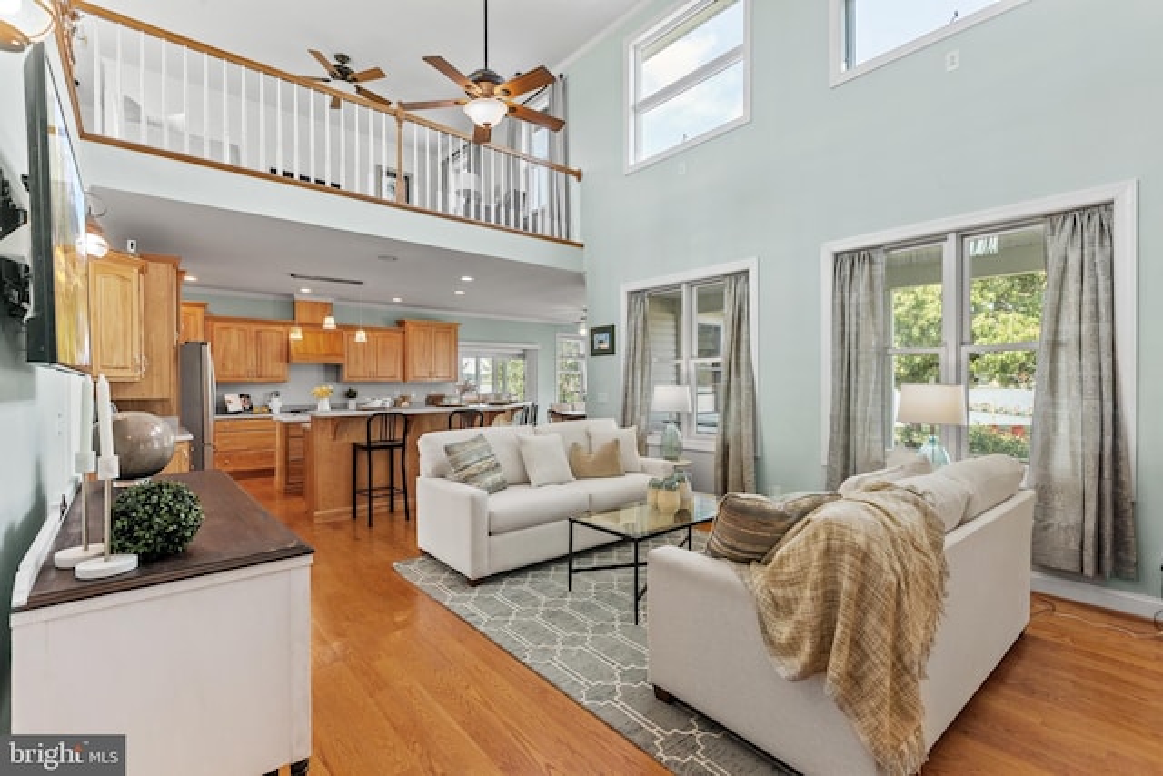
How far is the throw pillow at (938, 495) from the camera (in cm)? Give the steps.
Endpoints: (898, 480), (951, 532)
Real size ≈ 27.9 cm
Size in the image = √((951 − 898)² + (532 − 480)²) = 74 px
Focal length ≈ 540 px
Distance = focal length × real size ÷ size in the image = 540 × 27.9 ÷ 74 = 203.6 cm
